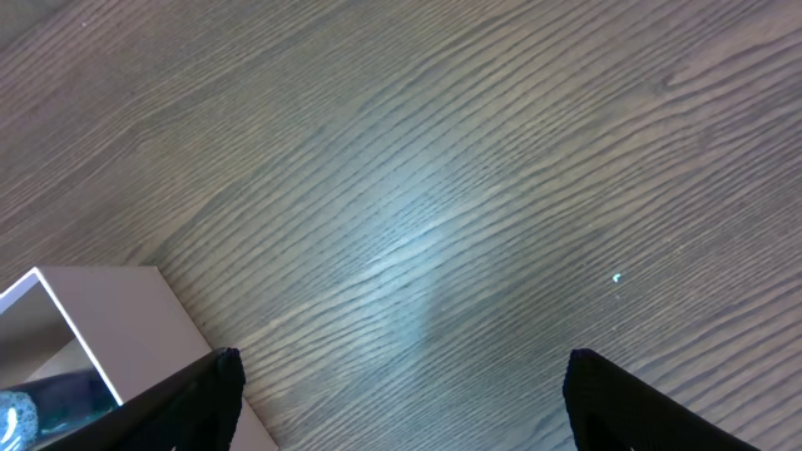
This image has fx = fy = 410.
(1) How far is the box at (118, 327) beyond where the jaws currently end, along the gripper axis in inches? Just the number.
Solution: 5.7
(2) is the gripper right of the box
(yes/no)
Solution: Yes
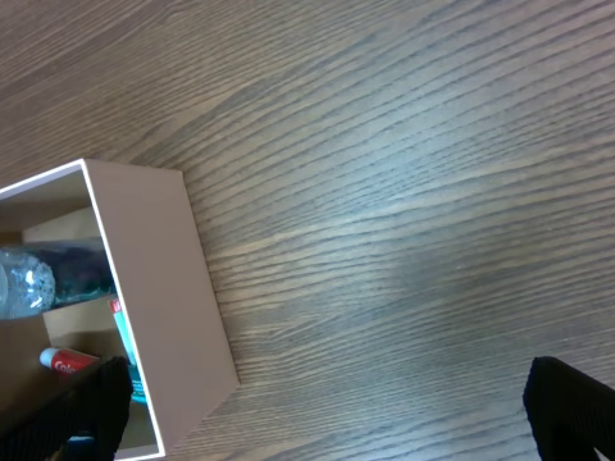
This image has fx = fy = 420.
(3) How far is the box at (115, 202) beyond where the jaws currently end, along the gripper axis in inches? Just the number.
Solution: 6.9
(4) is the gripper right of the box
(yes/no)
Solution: Yes
